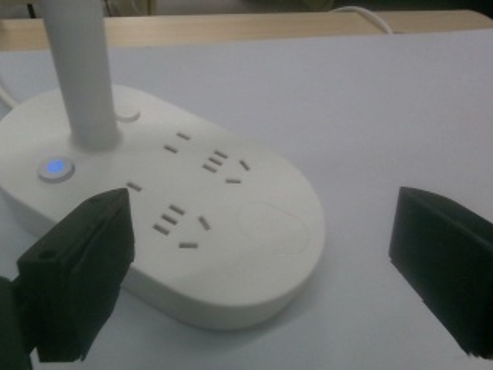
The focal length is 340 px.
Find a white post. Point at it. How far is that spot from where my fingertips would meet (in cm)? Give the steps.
Where the fingertips would meet: pixel (258, 207), depth ~ 11.4 cm
White post: pixel (74, 25), depth ~ 12.3 cm
Ahead = object depth - fingertip depth = 12.3 - 11.4 = 0.9 cm
Right of the fingertips ~ -6.7 cm
Down from the fingertips ~ -6.7 cm
Total distance = sqrt(ahead**2 + right**2 + down**2) = sqrt(0.9**2 + (-6.7)**2 + (-6.7)**2) = 9.5 cm
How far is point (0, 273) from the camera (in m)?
0.157
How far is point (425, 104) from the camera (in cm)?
31.2
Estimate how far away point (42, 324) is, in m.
0.063
